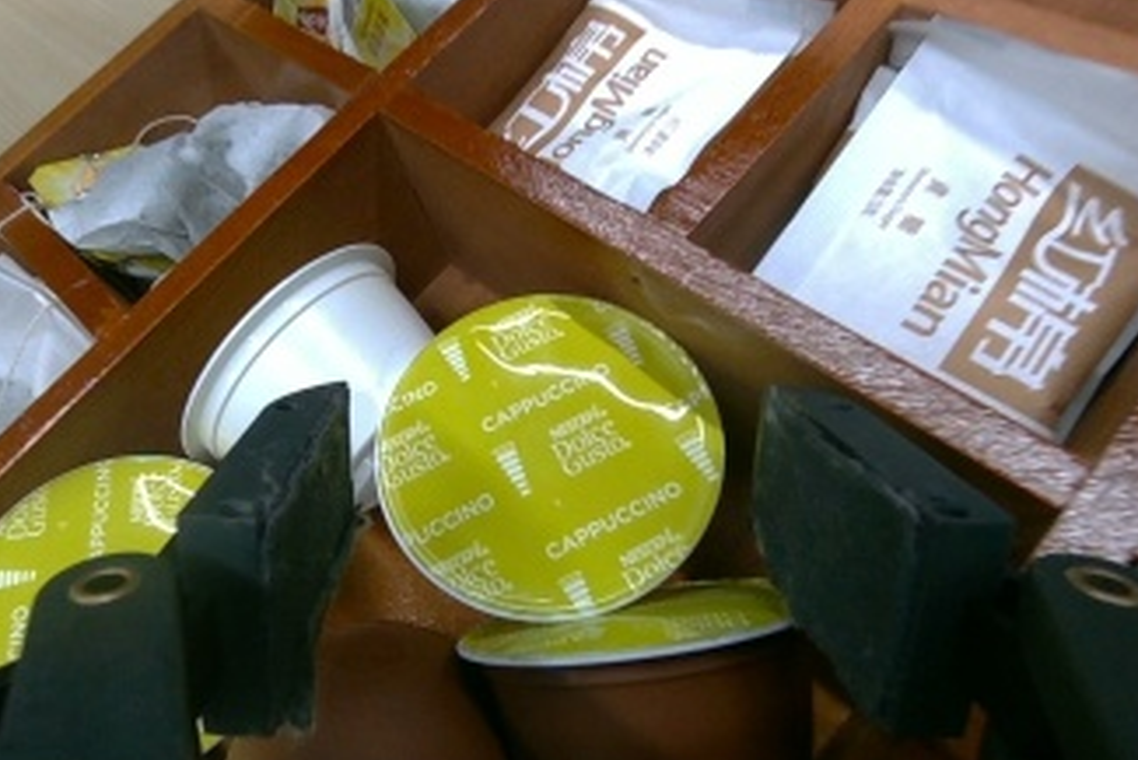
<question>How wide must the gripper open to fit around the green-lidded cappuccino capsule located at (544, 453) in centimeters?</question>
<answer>5.2 cm.</answer>
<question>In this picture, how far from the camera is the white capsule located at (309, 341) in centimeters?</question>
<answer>12.3 cm.</answer>
